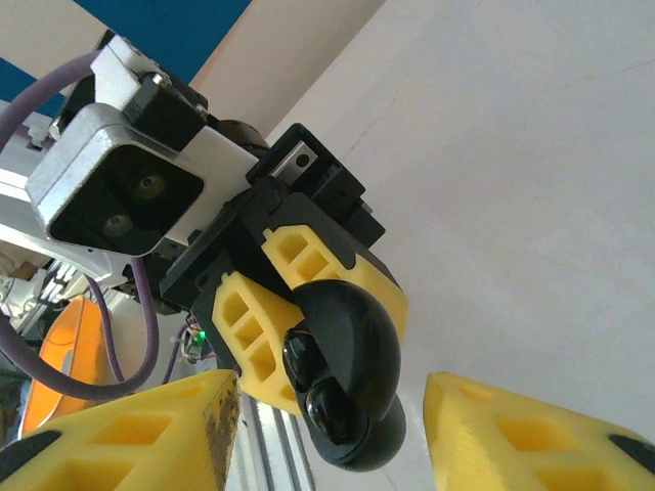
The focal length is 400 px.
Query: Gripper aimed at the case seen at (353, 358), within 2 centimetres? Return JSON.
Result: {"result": true}
